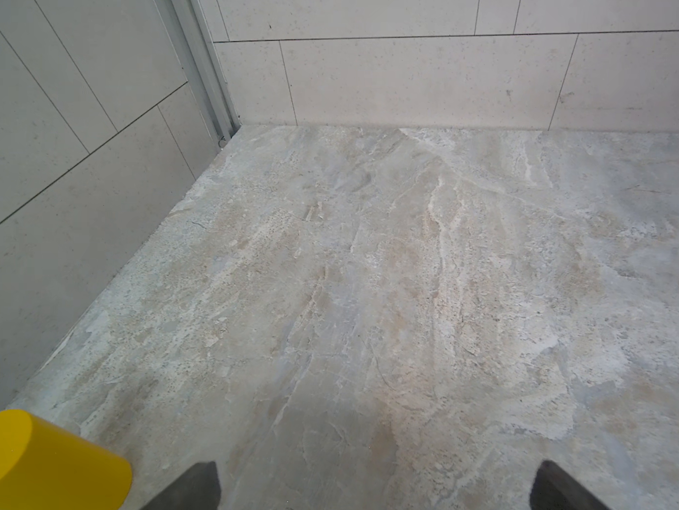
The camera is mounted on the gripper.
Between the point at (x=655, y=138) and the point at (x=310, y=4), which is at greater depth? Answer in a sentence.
The point at (x=310, y=4) lies farther out.

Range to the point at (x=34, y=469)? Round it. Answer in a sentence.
I'd estimate 12 cm.

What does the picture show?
It shows a mostly bare stone-patterned surface beside pale tiled walls, with a yellow object partly in view at the lower left.

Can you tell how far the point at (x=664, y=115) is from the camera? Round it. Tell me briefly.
32 cm from the camera.

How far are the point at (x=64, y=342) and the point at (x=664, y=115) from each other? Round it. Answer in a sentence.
It's about 56 cm.

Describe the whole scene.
A mottled grey and beige stone-look surface fills most of the view, meeting pale tiled walls at the back and on the left, with a grey metallic strip in the corner. A smooth yellow object with a rounded shape is partly visible at the lower left. Two dark, blurry tips, likely the gripper's, show at the bottom edge.

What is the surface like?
It is a stone-look surface with mottled grey, beige and white streaks.

